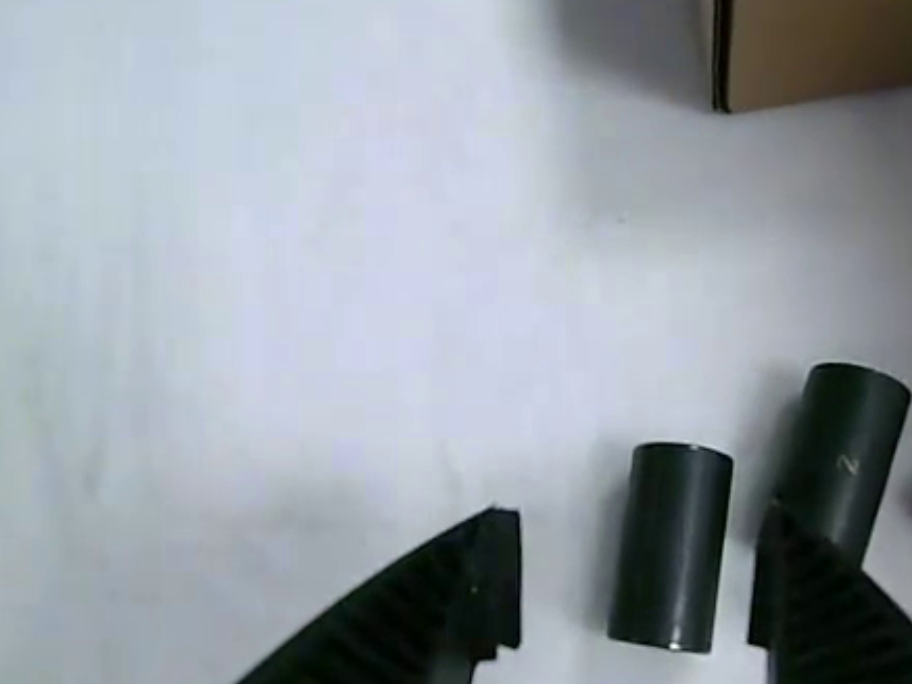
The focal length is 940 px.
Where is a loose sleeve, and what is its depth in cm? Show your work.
Pixel: (668, 545)
Edge pixels: (658, 647), (686, 444)
Apparent span = sqrt((686 - 658)^2 + (647 - 444)^2) = 205 px
True span ≈ 3.3 cm
Depth = focal length * true span / apparent span = 940 * 3.3 / 205 = 15.1 cm
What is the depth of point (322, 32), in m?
0.202
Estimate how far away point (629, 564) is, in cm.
15.8
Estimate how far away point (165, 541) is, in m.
0.179
